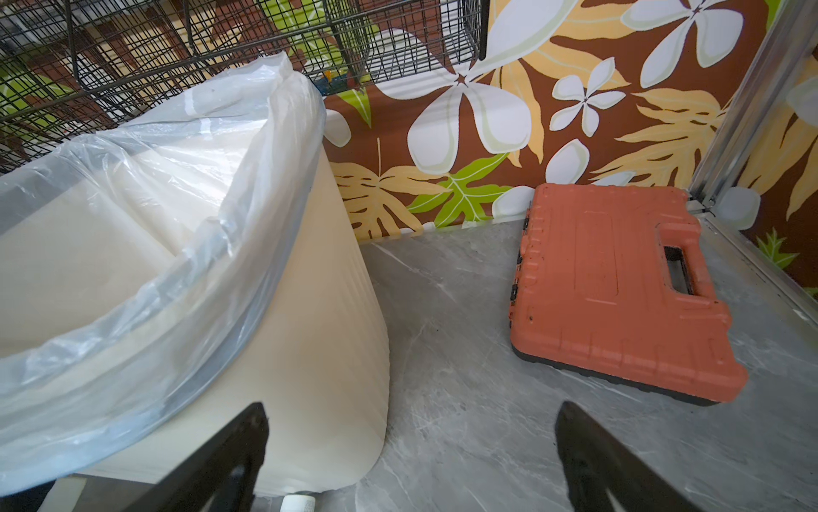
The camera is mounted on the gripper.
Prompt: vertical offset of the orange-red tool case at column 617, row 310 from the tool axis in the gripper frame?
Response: 3.7 in down.

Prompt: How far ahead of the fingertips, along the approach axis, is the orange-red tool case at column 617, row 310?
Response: 7.2 in.

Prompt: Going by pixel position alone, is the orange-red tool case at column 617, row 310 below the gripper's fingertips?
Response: No.

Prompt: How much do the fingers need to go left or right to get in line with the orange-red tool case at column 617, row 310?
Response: 8.6 in to the right.

